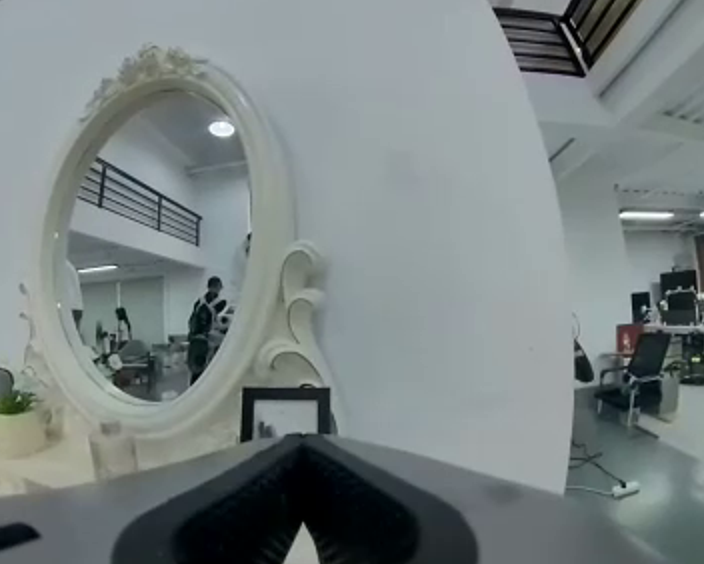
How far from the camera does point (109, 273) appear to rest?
0.448 metres

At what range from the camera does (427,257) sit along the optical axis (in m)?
0.421

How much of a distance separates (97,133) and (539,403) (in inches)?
36.20

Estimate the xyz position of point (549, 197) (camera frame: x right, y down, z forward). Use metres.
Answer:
(0.307, -0.131, 0.433)

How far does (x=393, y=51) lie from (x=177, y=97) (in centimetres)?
39.1

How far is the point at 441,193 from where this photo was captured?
43.0 cm

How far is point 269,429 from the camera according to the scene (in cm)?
34.3

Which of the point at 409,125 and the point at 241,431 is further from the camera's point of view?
the point at 409,125

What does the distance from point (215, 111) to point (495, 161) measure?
1.505 ft

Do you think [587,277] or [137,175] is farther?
[587,277]

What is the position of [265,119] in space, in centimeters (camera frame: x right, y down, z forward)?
(-12.4, -24.7, 41.3)

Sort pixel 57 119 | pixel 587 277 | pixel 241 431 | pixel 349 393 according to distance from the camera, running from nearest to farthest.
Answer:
pixel 241 431, pixel 349 393, pixel 57 119, pixel 587 277

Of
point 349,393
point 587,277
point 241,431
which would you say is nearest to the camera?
point 241,431

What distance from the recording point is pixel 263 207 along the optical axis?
39.3cm

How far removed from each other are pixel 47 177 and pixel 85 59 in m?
0.332

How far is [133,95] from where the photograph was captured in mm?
435

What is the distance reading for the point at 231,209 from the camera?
1.447ft

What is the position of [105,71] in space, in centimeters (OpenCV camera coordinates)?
(-51.8, -47.6, 45.3)

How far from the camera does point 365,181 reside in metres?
0.430

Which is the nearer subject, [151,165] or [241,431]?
[241,431]

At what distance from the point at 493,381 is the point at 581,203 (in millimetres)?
3798

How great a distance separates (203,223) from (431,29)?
20.92 inches

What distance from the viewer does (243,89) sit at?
42.0 centimetres
